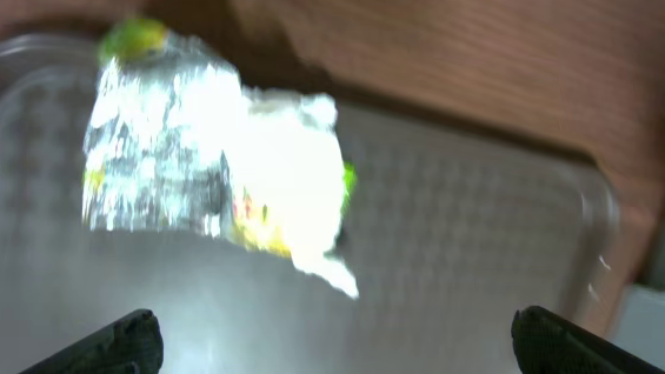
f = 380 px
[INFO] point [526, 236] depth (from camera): 285 millimetres
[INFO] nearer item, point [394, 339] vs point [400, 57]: point [400, 57]
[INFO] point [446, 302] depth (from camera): 275 millimetres
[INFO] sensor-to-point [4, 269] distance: 180 millimetres
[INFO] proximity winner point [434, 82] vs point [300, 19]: point [300, 19]
